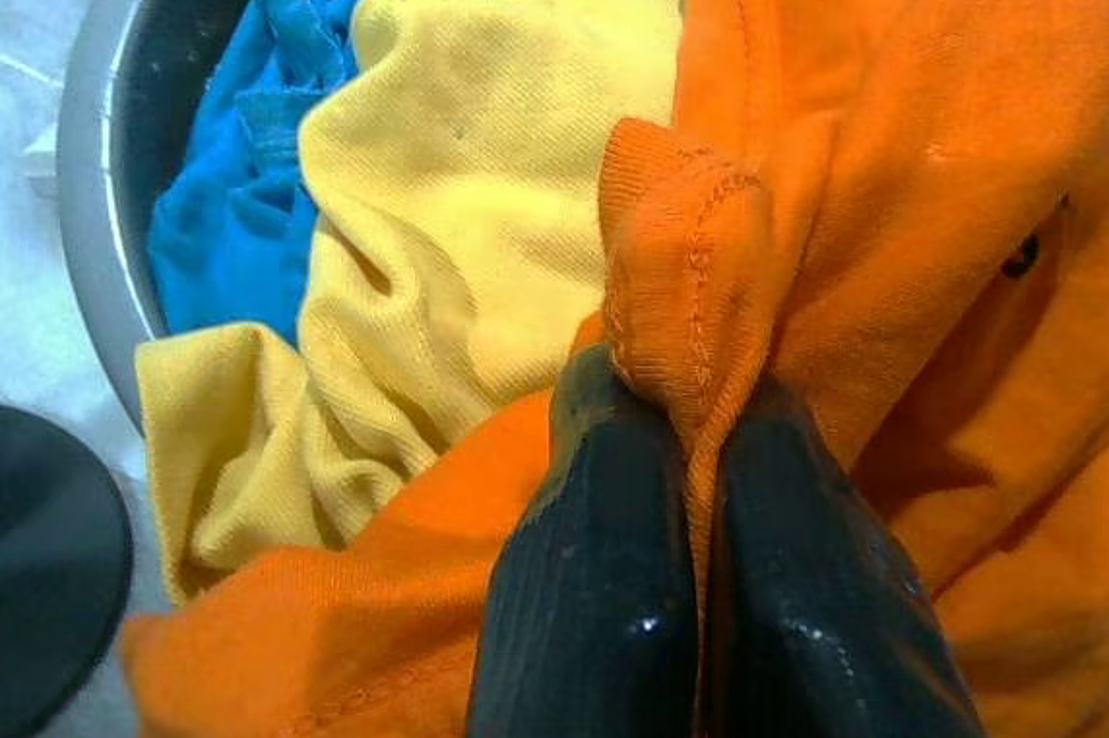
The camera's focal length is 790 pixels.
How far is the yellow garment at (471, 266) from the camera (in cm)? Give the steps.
Actual span: about 6.6 cm
Opposite edges: (301, 159), (575, 332)
Apparent span = sqrt((575 - 301)^2 + (332 - 159)^2) = 324 px
Depth = focal length * actual span / apparent span = 790 * 6.6 / 324 = 16.1 cm
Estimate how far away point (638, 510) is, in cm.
6.3
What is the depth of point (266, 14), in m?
0.225
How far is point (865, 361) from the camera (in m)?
0.096
